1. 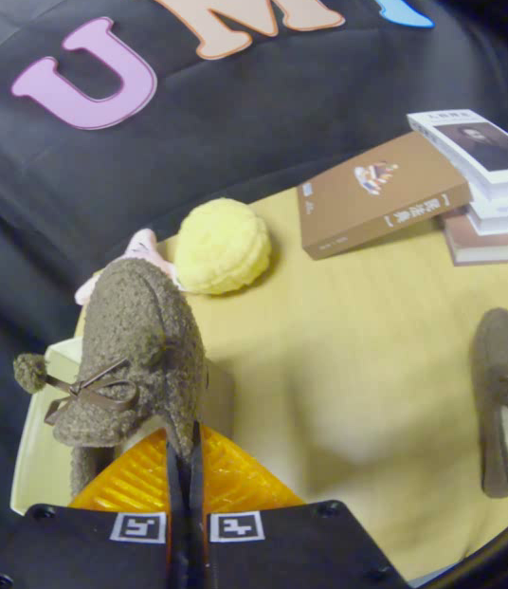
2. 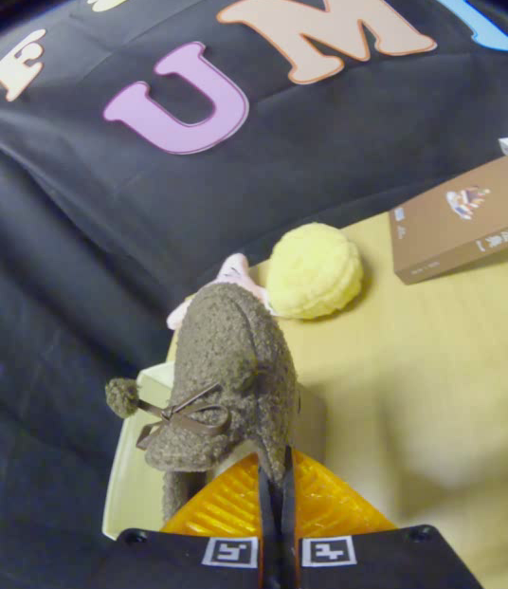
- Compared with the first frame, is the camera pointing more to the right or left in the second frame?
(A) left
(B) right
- (A)
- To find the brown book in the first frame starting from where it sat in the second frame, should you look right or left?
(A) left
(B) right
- (A)
